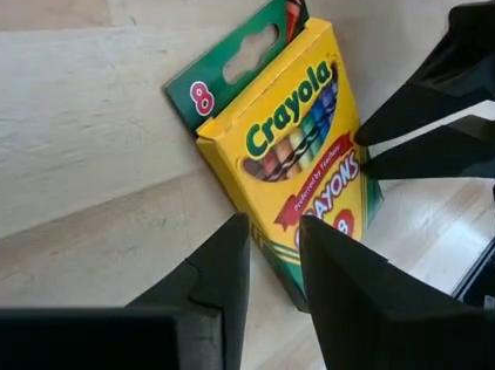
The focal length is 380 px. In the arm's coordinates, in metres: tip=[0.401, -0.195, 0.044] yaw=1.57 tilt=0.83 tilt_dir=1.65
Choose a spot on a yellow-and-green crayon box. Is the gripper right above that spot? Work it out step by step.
Yellow-and-green crayon box: at (285, 157)
Going straight down, the gripper lands at: (209, 204)
Error right in the image ~ 0.026 m
Error up in the image ~ 0.013 m
Image right, in the arm's axes = (cos(yaw), sin(yaw)) = (cos(1.57), sin(1.57)) = (0.001, 1.000)
Image up, in the arm's axes = (-sin(yaw), cos(yaw)) = (-1.000, 0.001)
Move = error right * image right + error up * image up = 0.026 * (0.001, 1.000) + 0.013 * (-1.000, 0.001) = (-0.013, 0.026) m
New position = tip + move = (0.401, -0.195) + (-0.013, 0.026) = (0.388, -0.169) m
Length of the move = sqrt((-0.013)**2 + 0.026**2) = 0.029 m
Lined up (within 0.02 m)? 0.029 >= 0.02, so no
